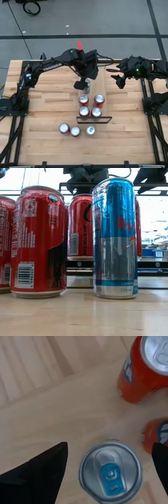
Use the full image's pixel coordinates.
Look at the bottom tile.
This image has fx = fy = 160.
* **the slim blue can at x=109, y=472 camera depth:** 12 cm
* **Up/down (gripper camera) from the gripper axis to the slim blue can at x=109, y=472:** Down
